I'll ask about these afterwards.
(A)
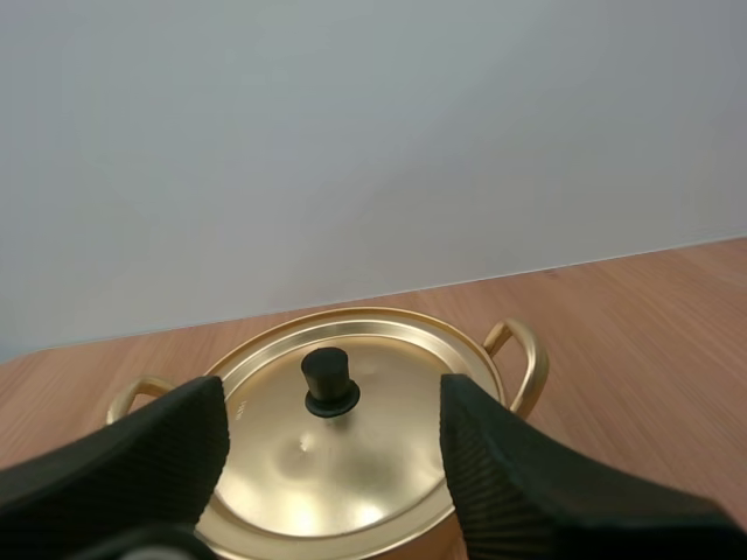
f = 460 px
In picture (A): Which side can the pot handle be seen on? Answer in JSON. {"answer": "left"}
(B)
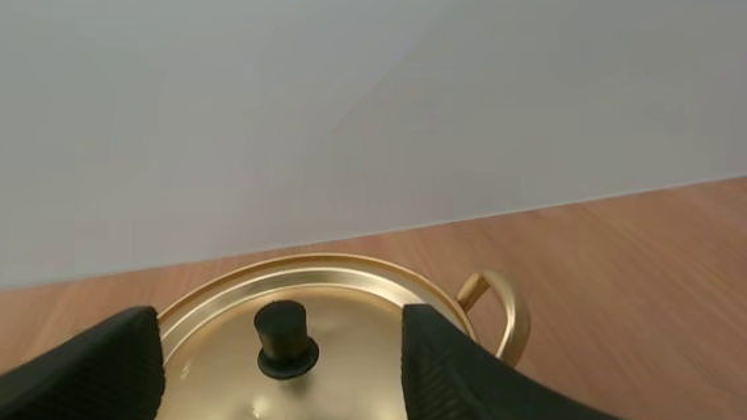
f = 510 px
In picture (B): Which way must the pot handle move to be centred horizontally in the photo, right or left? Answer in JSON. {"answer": "left"}
